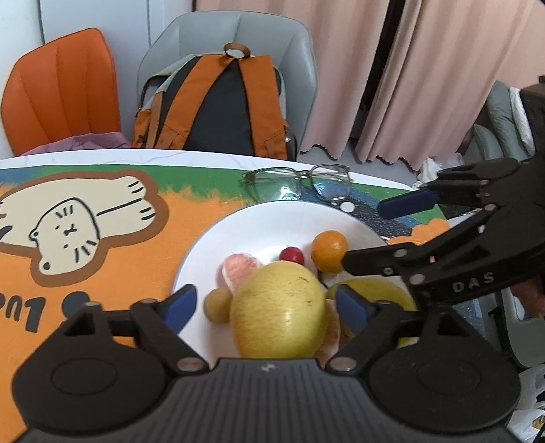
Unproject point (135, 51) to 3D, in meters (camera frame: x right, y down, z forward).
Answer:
(-0.460, -0.582, 0.655)

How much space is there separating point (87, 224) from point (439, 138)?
6.227ft

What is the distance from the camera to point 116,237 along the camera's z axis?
0.804 feet

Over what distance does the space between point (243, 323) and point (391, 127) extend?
1.61m

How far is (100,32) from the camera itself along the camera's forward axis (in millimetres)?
546

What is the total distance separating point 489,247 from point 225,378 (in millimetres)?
117

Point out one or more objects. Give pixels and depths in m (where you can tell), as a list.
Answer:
- orange (329,251): 0.213 m
- brown round fruit (218,304): 0.193 m
- small red fruit (292,255)
- peeled citrus segments (240,269): 0.205 m
- white plate (270,220): 0.245 m
- large yellow pomelo (279,308): 0.121 m

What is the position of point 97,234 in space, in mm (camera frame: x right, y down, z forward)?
(-196, 13, 244)

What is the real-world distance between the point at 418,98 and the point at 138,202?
1.56m

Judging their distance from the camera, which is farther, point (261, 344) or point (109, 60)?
point (109, 60)

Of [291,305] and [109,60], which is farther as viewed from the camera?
[109,60]

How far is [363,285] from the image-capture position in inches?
7.43

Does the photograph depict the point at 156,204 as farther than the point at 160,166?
No

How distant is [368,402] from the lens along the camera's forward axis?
4.5cm

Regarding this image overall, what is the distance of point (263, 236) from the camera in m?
0.24

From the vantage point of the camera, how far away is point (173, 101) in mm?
493

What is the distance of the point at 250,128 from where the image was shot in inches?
20.14

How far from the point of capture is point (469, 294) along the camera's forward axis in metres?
0.09
